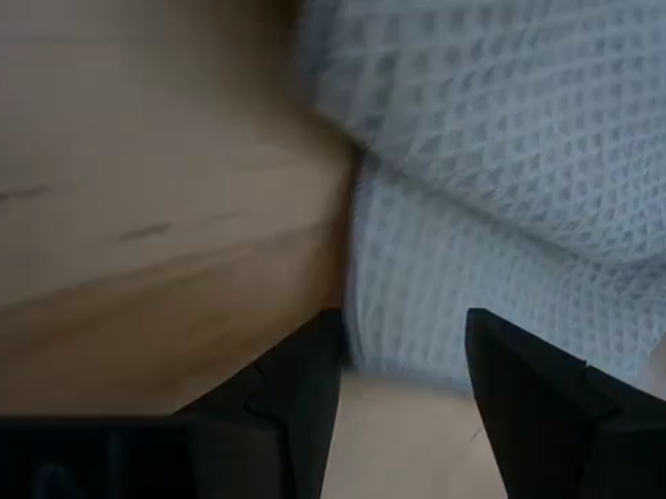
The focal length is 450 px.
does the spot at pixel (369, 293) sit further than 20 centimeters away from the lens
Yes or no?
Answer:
no
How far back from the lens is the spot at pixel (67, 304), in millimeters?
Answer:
About 79 millimeters.
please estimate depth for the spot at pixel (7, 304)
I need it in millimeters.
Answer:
About 74 millimeters from the camera.
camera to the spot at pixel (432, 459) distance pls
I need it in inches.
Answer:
I'd estimate 6 inches.
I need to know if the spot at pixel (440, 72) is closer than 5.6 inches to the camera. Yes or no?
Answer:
yes
